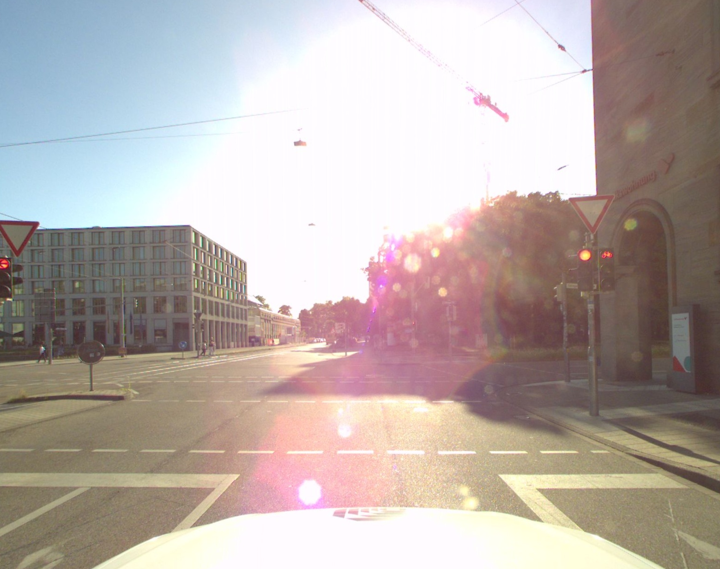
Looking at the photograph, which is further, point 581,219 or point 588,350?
point 588,350

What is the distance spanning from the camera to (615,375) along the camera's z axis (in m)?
13.4

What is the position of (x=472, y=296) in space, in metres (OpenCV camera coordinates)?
(10.77, 1.30, 43.12)

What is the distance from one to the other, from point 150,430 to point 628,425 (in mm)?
8145

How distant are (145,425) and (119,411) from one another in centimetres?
210

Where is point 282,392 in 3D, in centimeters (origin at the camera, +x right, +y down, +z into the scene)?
(-232, 319, 1308)

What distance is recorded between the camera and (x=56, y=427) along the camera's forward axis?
7.88 metres

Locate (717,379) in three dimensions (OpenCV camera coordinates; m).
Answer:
(7.62, 2.01, 9.37)

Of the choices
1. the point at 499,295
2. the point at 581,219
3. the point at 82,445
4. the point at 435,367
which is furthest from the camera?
the point at 499,295

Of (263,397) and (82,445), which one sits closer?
(82,445)

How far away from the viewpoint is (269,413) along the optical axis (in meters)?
9.27

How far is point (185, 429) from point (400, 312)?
38.6 metres

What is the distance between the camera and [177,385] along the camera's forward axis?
15.0 metres

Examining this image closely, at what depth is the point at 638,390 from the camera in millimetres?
10701

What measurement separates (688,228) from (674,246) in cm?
58

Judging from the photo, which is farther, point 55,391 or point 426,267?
point 426,267

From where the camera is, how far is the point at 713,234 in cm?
977

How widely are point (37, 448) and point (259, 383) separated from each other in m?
9.45

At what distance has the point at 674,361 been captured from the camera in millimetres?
10324

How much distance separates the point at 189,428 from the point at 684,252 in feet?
37.6

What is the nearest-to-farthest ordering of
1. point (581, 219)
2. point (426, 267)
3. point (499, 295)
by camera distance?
point (581, 219) → point (499, 295) → point (426, 267)

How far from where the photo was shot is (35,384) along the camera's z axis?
54.9ft

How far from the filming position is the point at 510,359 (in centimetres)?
2381
